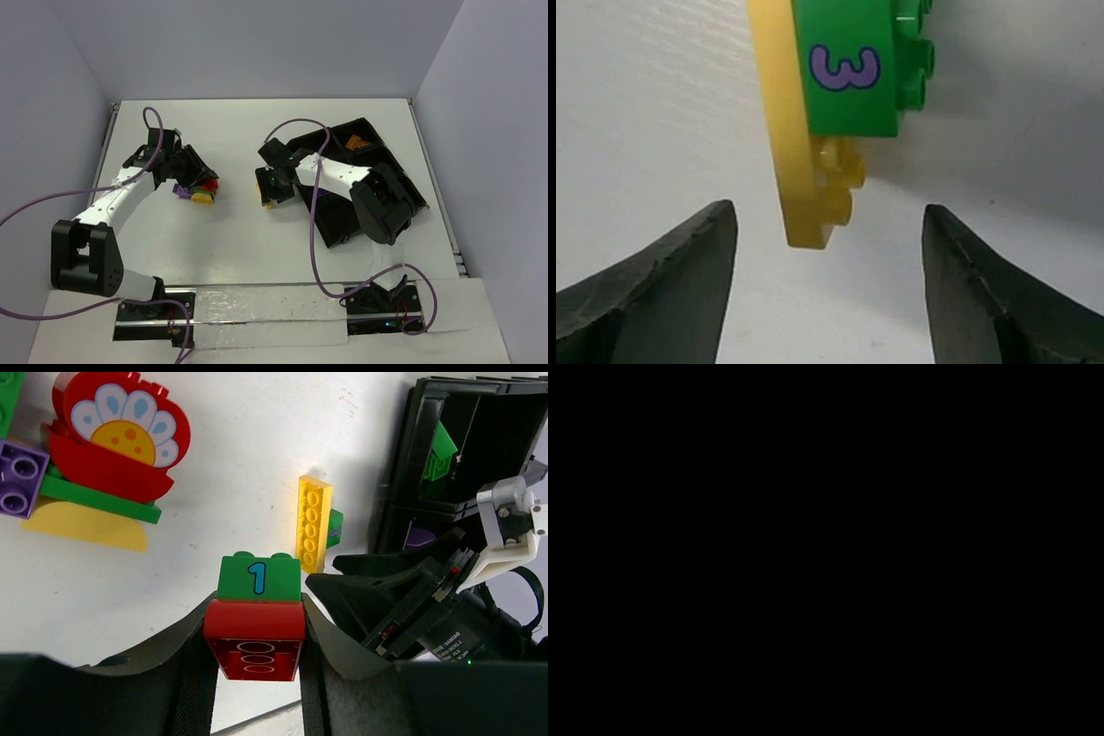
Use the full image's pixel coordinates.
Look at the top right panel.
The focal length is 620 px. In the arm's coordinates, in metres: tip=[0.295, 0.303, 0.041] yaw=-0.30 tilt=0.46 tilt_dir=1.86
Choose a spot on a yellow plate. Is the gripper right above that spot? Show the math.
Yellow plate: at (781, 18)
Where the gripper would land: (827, 217)
Error right in the image ≈ -0.006 m
Error up in the image ≈ 0.052 m
Image right, in the arm's axes = (cos(yaw), sin(yaw)) = (cos(-0.30), sin(-0.30)) = (0.955, -0.296)
Image up, in the arm's axes = (-sin(yaw), cos(yaw)) = (0.296, 0.955)
Move = error right × image right + error up × image up = -0.006 × (0.955, -0.296) + 0.052 × (0.296, 0.955) = (0.010, 0.051) m
New position = tip + move = (0.295, 0.303) + (0.010, 0.051) = (0.305, 0.354) m
Length of the move = √(0.010² + 0.051²) = 0.052 m
Lined up (within 0.02 m)? 0.052 ≥ 0.02, so no
